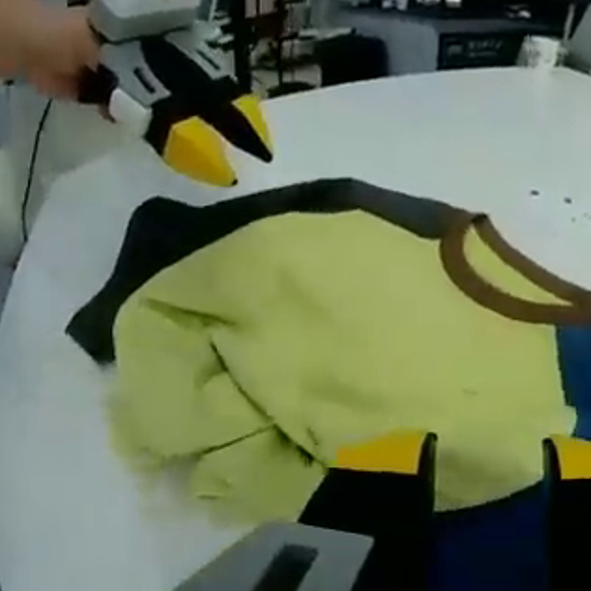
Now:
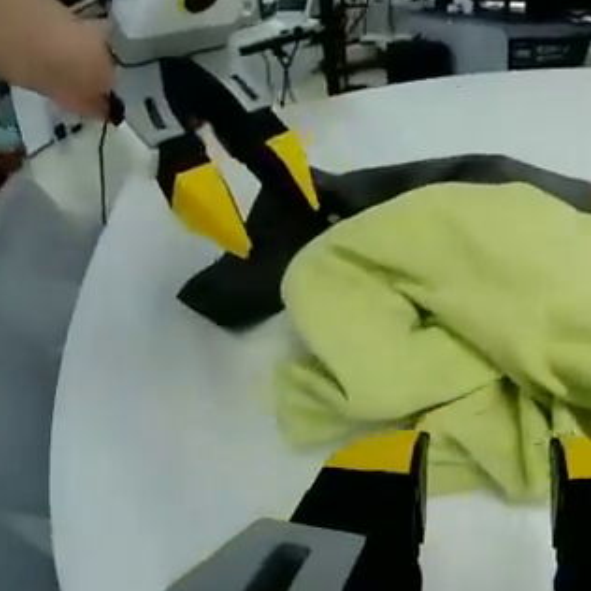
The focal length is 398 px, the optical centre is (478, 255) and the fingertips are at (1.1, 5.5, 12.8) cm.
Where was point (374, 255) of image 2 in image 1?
[184, 302]
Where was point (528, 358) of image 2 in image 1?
[293, 411]
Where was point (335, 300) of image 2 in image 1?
[144, 349]
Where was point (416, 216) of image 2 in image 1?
[241, 253]
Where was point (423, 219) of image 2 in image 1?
[248, 257]
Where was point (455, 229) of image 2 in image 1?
[277, 265]
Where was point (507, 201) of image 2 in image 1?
[339, 231]
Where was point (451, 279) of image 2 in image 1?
[265, 319]
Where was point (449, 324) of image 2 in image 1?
[234, 372]
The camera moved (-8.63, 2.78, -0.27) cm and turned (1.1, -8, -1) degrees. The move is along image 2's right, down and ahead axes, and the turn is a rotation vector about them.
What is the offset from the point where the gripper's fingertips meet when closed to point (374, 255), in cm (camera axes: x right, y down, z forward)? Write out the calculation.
Same point in image 1: (184, 302)
Lens distortion: too large to triangulate
Estimated depth ≈ 19.8 cm
Right of the camera = (x − centre x) × depth ÷ focal length = (374 − 478) × 19.8 ÷ 398 = -5.2 cm
Down from the camera = (y − centre y) × depth ÷ focal length = (255 − 255) × 19.8 ÷ 398 = 0.0 cm
From the fingertips = (right, down, depth) − fingertips = (-5.2, 0.0, 19.8) − (1.1, 5.5, 12.8) = (-6.3, -5.5, 7.0) cm
Between the fingers? no
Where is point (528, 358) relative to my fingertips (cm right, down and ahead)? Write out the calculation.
Same point in image 1: (293, 411)
Lens distortion: too large to triangulate
Estimated depth ≈ 16.3 cm
Right of the camera = (x − centre x) × depth ÷ focal length = (528 − 478) × 16.3 ÷ 398 = 2.0 cm
Down from the camera = (y − centre y) × depth ÷ focal length = (358 − 255) × 16.3 ÷ 398 = 4.2 cm
From the fingertips = (right, down, depth) − fingertips = (2.0, 4.2, 16.3) − (1.1, 5.5, 12.8) = (0.9, -1.3, 3.5) cm
Between the fingers? no
